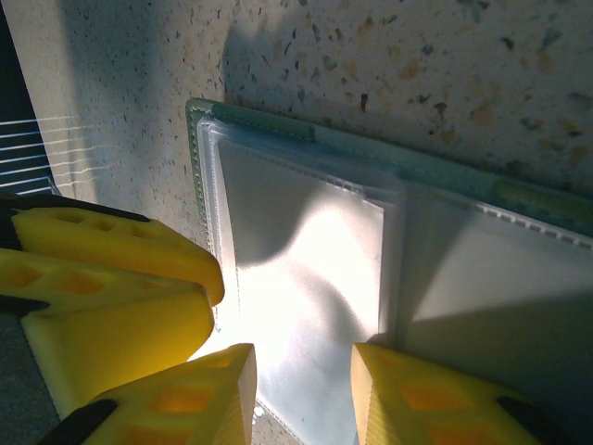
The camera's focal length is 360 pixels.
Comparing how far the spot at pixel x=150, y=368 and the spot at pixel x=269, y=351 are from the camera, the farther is the spot at pixel x=269, y=351.
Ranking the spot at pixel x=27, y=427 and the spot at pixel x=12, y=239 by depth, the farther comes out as the spot at pixel x=12, y=239.
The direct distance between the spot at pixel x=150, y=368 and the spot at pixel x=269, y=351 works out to 6.2 centimetres.
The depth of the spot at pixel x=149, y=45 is 15.1 centimetres.
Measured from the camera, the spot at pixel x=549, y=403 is 6.4 centimetres away.
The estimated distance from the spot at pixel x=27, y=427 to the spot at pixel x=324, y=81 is 9.6 centimetres.
